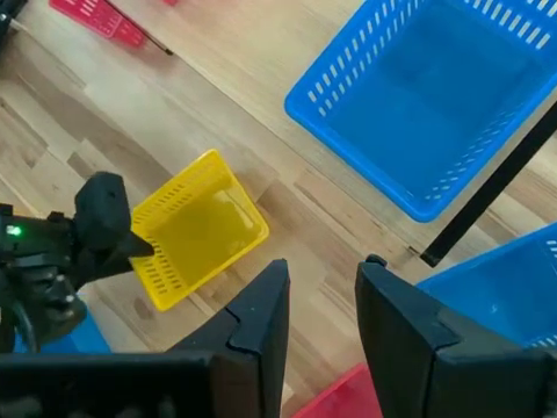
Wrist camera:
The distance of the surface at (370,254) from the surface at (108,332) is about 35 cm.
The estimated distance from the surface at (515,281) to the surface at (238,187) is 31 cm.
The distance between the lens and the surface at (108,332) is 48 cm.
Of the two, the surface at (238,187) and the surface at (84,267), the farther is the surface at (238,187).
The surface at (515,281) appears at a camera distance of 37 cm.
